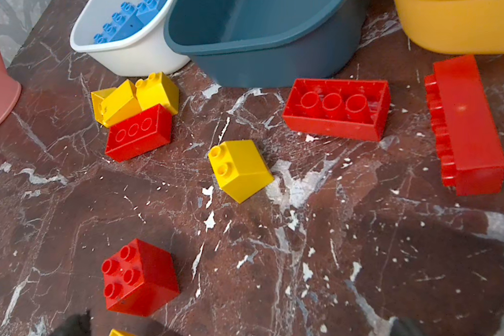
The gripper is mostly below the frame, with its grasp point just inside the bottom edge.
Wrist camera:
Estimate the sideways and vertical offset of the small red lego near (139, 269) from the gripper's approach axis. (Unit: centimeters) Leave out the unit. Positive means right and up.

-6.3, -7.8

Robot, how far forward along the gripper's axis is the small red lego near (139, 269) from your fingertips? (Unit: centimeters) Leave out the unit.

9.5

